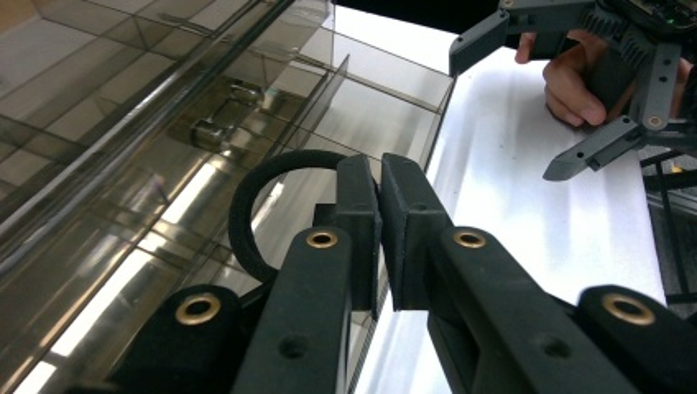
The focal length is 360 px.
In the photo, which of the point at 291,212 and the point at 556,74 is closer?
the point at 291,212

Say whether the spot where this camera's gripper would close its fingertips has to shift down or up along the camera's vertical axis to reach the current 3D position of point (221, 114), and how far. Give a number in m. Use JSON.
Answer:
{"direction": "up", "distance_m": 0.033}

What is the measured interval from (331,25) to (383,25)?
0.499 ft

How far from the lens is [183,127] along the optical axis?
0.390 feet

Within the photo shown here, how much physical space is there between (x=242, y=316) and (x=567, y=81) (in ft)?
0.920

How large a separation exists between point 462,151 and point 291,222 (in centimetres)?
13.2

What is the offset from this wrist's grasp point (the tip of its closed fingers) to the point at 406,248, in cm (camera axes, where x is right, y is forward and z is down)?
(0.3, -3.0, 1.0)

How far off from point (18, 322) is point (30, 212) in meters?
0.027

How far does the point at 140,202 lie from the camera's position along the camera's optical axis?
112mm

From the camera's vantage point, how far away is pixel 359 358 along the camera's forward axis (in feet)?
0.542

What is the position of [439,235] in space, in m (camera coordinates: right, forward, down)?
(0.019, 0.076, 0.008)

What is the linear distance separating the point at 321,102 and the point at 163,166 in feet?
0.471

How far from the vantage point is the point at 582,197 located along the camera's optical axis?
0.237m

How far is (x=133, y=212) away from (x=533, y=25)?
226mm

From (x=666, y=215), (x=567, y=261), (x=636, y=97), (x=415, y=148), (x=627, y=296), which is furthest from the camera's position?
(x=666, y=215)

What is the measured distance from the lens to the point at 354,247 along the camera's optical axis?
8.2cm

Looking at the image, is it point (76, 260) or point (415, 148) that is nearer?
point (76, 260)

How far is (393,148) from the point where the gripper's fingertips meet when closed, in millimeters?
145

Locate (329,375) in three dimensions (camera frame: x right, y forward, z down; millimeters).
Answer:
(-2, 46, 23)

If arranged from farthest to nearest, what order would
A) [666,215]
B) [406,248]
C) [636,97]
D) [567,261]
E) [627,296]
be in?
[666,215], [567,261], [636,97], [406,248], [627,296]

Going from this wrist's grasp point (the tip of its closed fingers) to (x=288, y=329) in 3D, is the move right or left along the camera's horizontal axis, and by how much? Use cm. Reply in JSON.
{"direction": "left", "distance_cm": 1.9}

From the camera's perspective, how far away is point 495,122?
0.276m

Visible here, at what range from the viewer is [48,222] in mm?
85

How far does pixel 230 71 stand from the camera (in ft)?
0.437

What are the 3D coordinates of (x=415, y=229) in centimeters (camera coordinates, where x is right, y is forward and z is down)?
(1.5, 8.0, 0.7)

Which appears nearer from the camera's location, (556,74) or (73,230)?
(73,230)

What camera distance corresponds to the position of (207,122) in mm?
128
